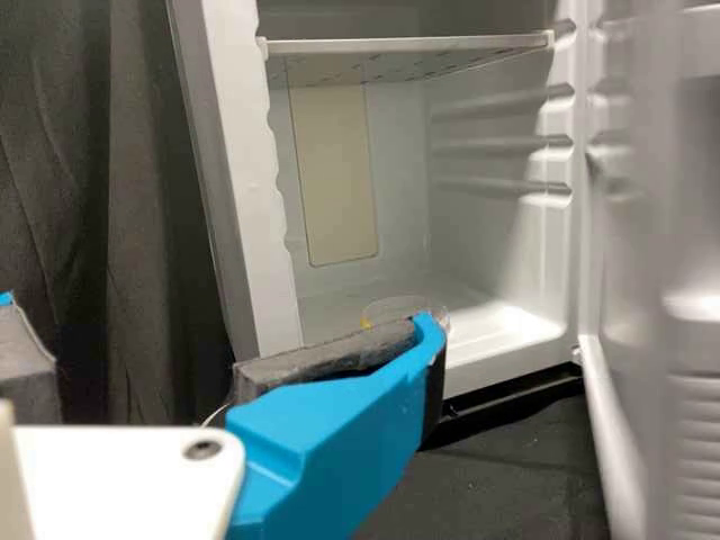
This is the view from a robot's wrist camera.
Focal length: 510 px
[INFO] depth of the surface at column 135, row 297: 753 mm
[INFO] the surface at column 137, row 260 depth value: 749 mm
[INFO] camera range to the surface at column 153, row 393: 779 mm
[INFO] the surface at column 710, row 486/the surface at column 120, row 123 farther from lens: the surface at column 120, row 123
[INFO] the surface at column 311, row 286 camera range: 655 mm
